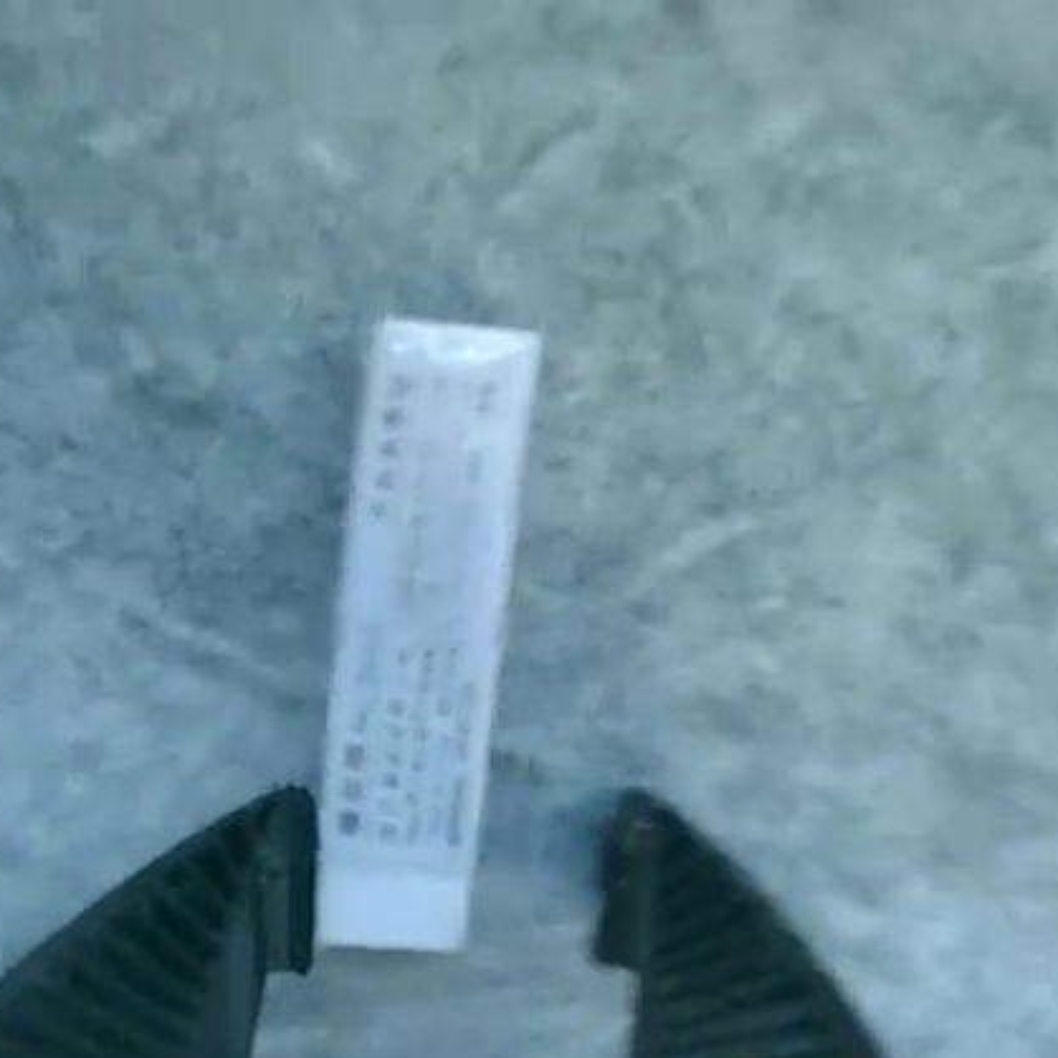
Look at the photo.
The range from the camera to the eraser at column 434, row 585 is 5 inches.
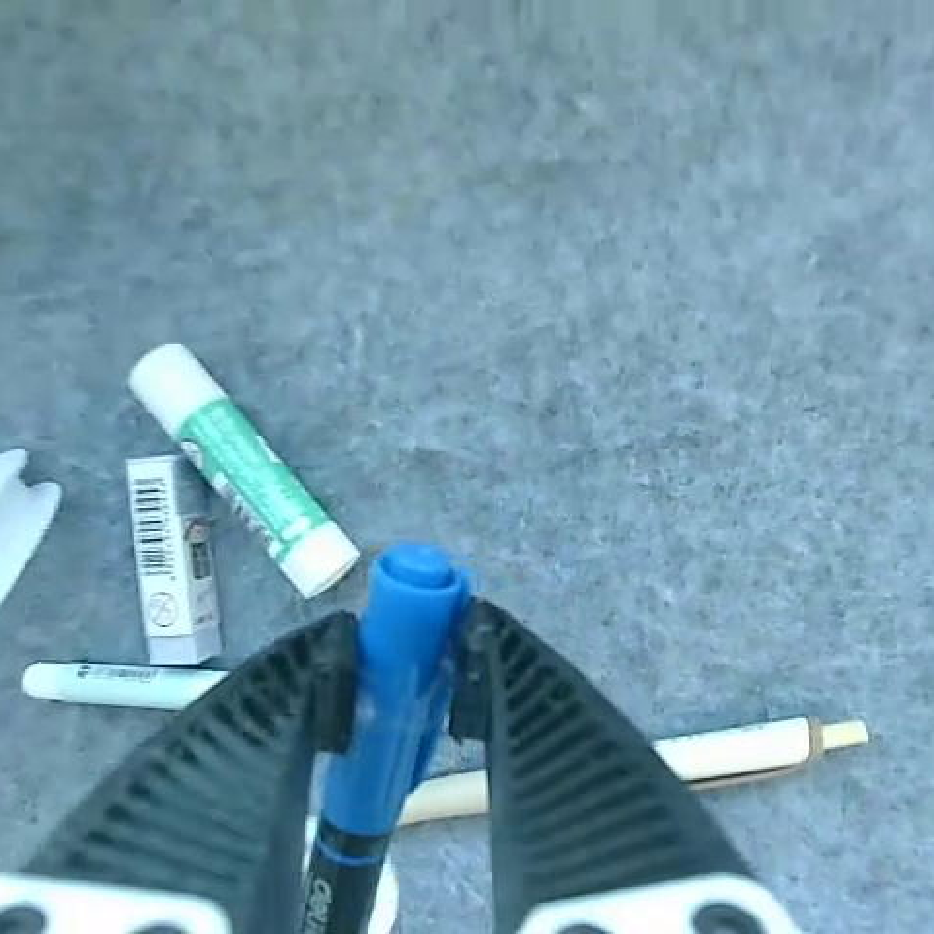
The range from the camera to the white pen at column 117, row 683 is 11 inches.
